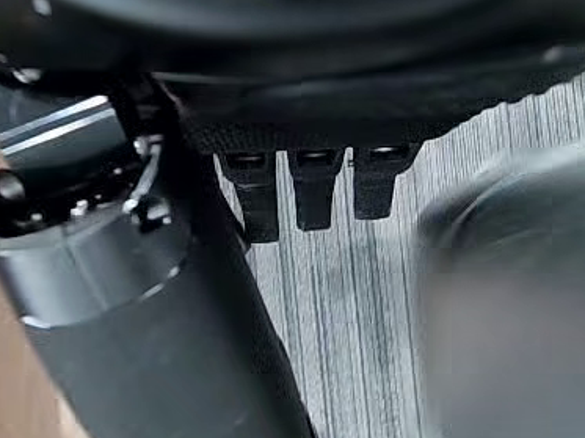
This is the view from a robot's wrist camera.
- depth separation point [239, 272] to point [337, 294]: 0.59 m.
- point [239, 272]–point [337, 294] distance: 0.60 m.
- point [113, 151] z distance from camera: 0.06 m.
